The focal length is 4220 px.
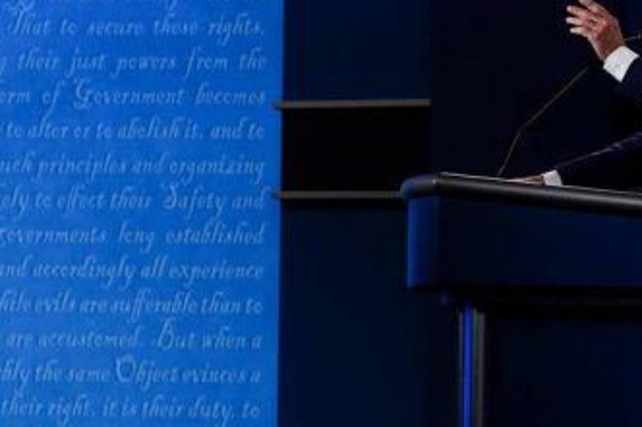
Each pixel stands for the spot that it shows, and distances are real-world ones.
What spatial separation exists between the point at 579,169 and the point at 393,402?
5439mm

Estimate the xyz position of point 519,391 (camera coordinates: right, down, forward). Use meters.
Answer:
(0.37, 0.33, 7.88)

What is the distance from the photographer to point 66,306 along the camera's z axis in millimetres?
14209

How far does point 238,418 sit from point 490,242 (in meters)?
6.40

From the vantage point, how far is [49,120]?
46.7ft

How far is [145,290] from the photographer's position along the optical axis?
14.2 metres

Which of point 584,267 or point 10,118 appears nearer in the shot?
point 584,267

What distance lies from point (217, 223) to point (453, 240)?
6.45 metres

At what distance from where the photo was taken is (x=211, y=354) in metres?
14.1

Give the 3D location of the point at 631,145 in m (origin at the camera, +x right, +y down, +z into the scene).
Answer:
(0.62, -0.14, 8.53)

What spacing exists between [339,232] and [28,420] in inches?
48.6

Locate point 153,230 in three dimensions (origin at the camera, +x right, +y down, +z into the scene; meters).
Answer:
(-0.56, 0.06, 14.17)

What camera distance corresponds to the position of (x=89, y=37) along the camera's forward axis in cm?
1422

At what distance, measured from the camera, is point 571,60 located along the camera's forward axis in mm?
13592

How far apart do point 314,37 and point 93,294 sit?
3.76ft

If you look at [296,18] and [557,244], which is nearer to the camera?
[557,244]

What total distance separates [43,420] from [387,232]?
1.33m

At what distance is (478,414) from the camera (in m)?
7.89

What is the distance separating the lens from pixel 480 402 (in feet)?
25.8

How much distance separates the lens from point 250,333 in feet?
46.2
